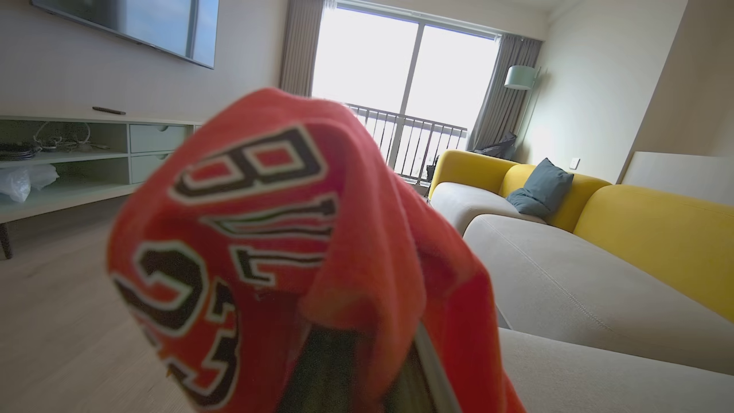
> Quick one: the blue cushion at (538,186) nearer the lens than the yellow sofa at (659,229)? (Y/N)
N
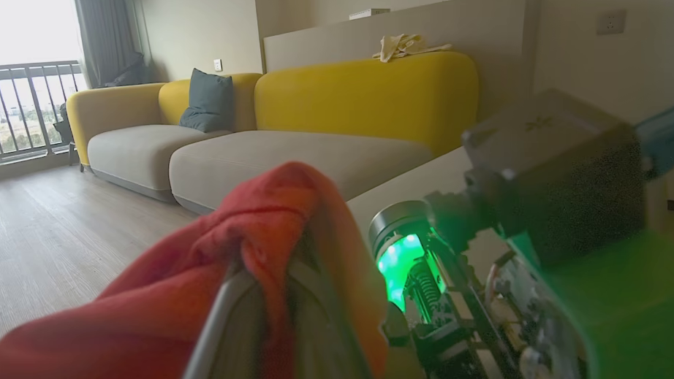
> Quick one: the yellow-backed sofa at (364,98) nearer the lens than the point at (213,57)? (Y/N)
Y
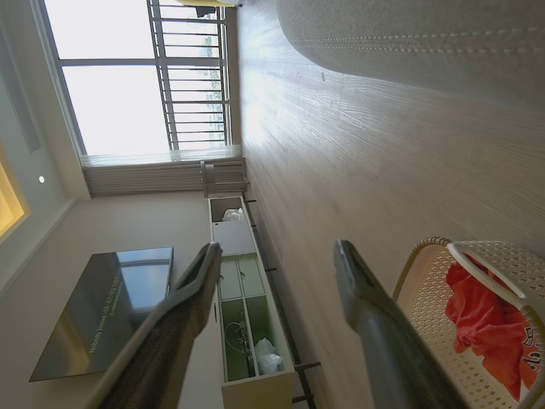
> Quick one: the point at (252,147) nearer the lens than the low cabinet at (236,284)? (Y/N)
N
